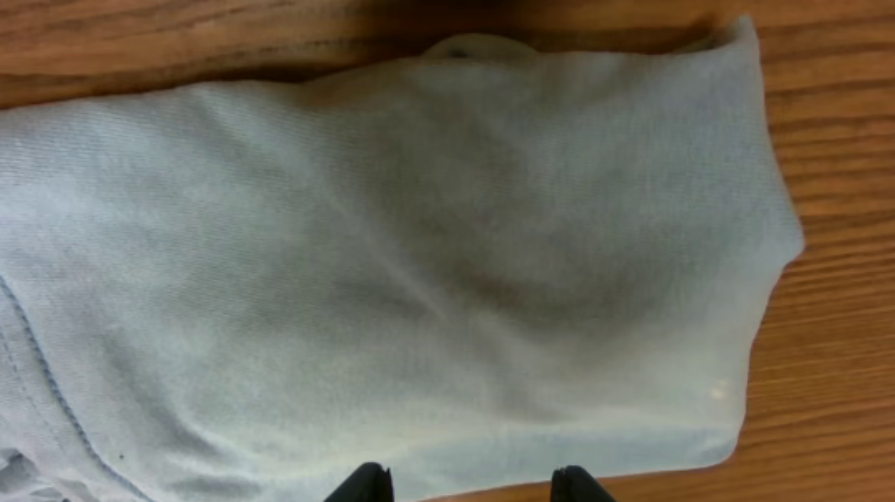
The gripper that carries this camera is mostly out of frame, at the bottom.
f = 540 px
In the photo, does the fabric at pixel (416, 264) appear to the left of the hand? Yep.
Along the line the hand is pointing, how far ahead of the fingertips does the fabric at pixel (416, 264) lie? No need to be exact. 7 centimetres.
